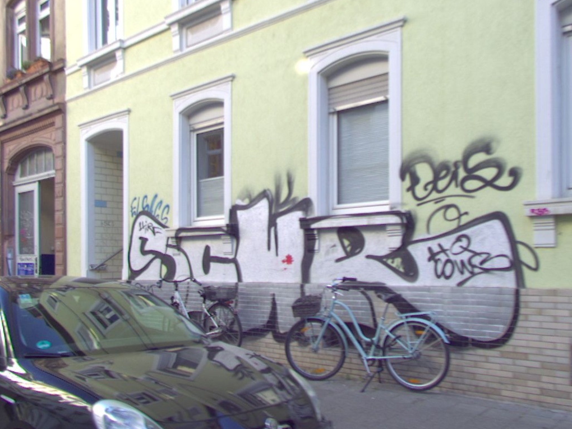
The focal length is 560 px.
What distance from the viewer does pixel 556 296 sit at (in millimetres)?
4958

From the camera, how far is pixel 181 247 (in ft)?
28.1

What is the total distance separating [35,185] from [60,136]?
1.82 meters

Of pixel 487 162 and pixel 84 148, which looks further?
pixel 84 148

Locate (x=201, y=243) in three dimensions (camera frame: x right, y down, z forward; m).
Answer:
(-1.25, 0.41, 8.29)

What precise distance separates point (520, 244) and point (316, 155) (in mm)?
2676

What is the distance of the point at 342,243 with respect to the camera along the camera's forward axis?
21.6 feet

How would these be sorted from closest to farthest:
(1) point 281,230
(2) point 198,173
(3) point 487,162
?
(3) point 487,162
(1) point 281,230
(2) point 198,173

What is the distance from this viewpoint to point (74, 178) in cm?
1077

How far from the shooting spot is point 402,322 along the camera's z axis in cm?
584

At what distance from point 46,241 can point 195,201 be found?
6.64 metres

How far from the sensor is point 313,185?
22.7 ft

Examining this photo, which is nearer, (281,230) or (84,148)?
(281,230)

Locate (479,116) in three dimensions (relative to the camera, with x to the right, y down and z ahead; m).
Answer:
(1.92, -0.94, 5.64)

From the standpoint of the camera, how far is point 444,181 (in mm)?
5799

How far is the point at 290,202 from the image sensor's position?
7157 mm

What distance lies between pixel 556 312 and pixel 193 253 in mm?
5129

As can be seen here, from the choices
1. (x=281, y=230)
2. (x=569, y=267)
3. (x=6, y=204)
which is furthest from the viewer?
(x=6, y=204)

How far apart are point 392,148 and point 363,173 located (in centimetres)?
53

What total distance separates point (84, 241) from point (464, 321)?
294 inches

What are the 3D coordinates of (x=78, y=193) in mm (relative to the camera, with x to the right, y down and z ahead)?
(-3941, -369, 10663)

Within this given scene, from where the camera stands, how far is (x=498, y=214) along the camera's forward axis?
5436 millimetres

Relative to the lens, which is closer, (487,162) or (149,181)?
(487,162)
